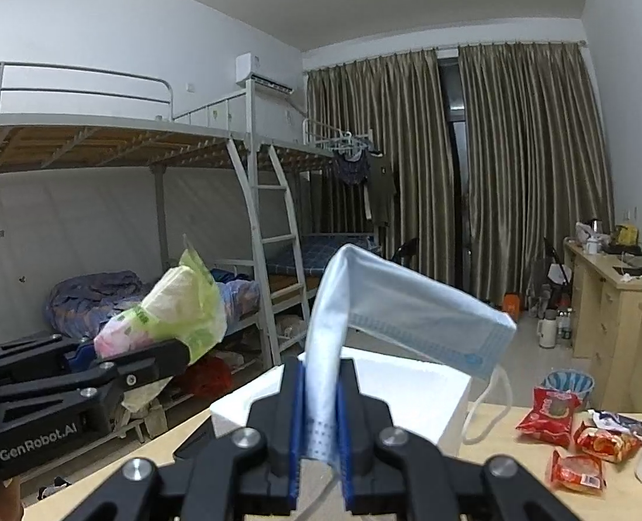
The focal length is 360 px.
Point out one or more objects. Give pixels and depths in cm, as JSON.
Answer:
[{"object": "face mask", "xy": [364, 321], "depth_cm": 15.6}]

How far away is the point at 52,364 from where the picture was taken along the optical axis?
0.497ft

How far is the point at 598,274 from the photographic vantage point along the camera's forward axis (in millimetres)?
1792

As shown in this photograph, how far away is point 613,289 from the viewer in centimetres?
126.4

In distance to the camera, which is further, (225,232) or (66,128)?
(225,232)

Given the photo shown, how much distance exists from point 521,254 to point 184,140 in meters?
3.06

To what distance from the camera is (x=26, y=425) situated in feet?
0.28

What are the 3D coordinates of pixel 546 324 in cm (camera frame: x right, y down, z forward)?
(166.6, 45.5, 224.3)

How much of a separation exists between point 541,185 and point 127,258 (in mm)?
3594

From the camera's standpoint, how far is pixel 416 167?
356.4 centimetres

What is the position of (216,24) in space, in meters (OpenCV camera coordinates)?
(-1.001, -2.305, 2.832)

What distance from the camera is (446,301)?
0.15m

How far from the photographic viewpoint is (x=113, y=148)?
167.7 cm

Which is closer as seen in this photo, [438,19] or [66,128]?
[66,128]

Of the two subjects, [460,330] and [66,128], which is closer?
[460,330]

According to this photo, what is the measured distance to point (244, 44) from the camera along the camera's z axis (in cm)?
318.5

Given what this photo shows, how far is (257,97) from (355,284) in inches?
147.55

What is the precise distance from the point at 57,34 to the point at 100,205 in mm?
1315
